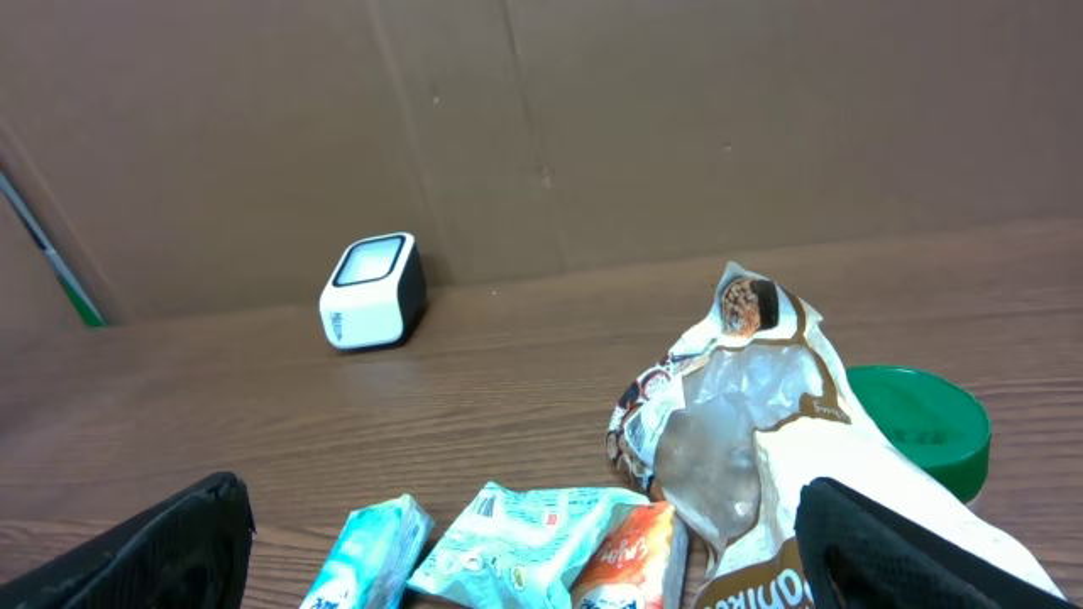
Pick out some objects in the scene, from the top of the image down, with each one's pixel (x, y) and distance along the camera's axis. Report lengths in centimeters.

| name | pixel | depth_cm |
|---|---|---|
| white and brown plastic bag | [753, 403] | 24.5 |
| green plastic lid | [938, 425] | 21.5 |
| blue packet | [378, 547] | 29.0 |
| light blue snack packet | [506, 548] | 27.0 |
| orange snack packet | [642, 564] | 24.8 |

